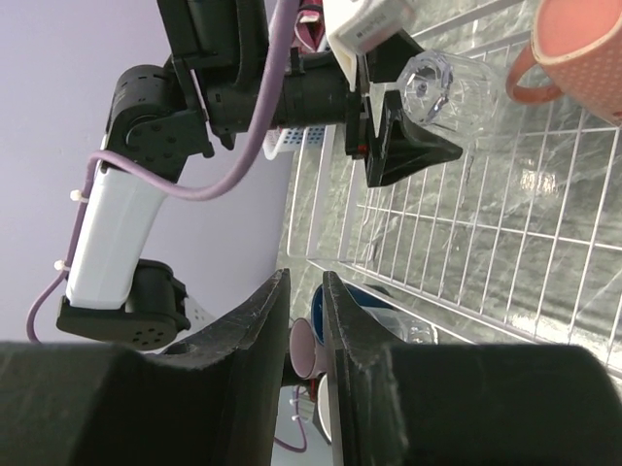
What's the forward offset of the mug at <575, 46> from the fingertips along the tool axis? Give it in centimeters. 12.1
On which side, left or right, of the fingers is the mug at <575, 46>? right
